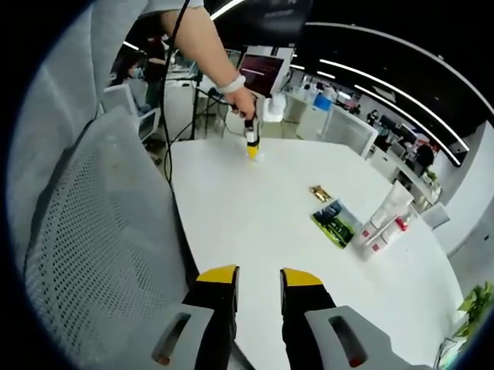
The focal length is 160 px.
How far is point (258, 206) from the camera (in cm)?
36.7
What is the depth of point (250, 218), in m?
0.335
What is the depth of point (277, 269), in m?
0.263
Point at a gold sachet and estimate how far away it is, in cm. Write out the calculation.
Position in the image: (320, 191)
Endpoints: (313, 186), (327, 201)
Apparent size = sqrt((327 - 313)^2 + (201 - 186)^2) = 21 px
Real size: about 6.2 cm
Depth = focal length * real size / apparent size = 160 * 6.2 / 21 = 47.2 cm
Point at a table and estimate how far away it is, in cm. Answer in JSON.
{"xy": [255, 208], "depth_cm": 35.8}
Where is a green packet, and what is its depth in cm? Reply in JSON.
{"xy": [337, 222], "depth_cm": 38.3}
